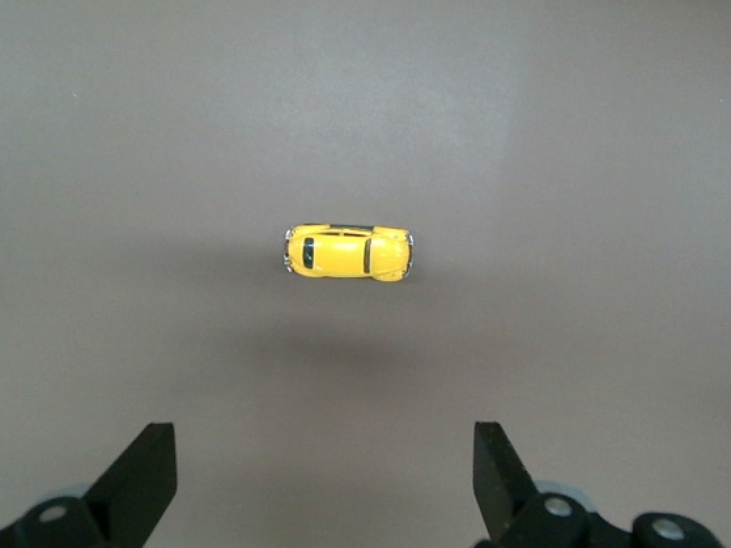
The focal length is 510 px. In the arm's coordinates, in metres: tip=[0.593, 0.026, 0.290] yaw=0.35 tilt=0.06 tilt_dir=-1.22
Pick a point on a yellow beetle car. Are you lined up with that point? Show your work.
Yellow beetle car: pixel (318, 249)
Going straight down, the gripper lands at: (346, 269)
Gap right in the image ≈ -0.022 m
Gap up in the image ≈ 0.018 m
Image right, in the arm's axes = (cos(yaw), sin(yaw)) = (cos(0.35), sin(0.35)) = (0.939, 0.343)
Image up, in the arm's axes = (-sin(yaw), cos(yaw)) = (-0.343, 0.939)
Move = gap right × image right + gap up × image up = -0.022 × (0.939, 0.343) + 0.018 × (-0.343, 0.939) = (-0.027, 0.009) m
Target = tip + move = (0.593, 0.026) + (-0.027, 0.009) = (0.566, 0.035) m
Length of the move = √((-0.027)² + 0.009²) = 0.028 m
Lined up (within 0.02 m)? 0.028 ≥ 0.02, so no
